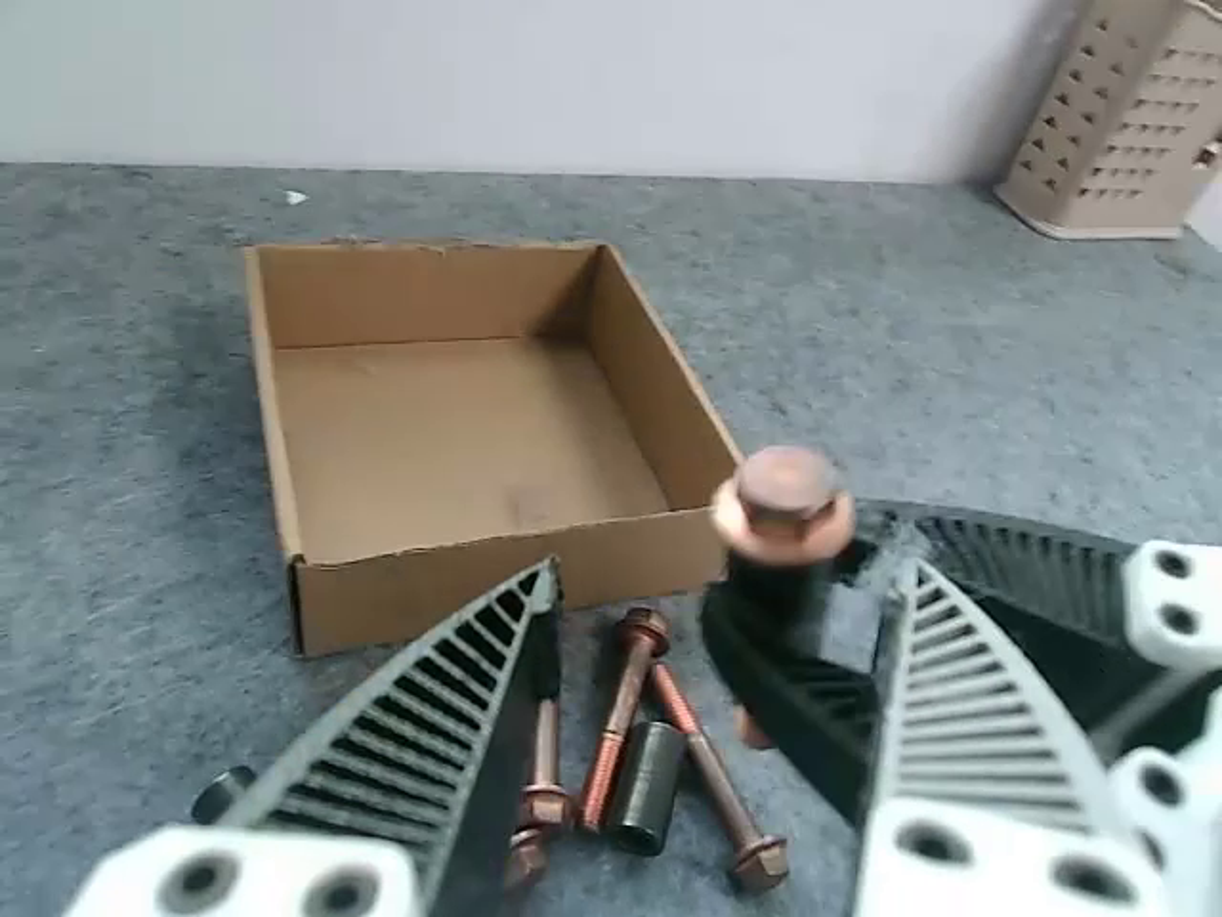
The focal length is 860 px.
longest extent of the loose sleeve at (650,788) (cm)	3.6
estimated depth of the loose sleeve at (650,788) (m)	0.245
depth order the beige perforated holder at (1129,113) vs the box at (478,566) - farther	beige perforated holder
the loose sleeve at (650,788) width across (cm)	1.6
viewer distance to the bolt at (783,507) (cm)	12.1
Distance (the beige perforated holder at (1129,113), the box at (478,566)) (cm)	52.0
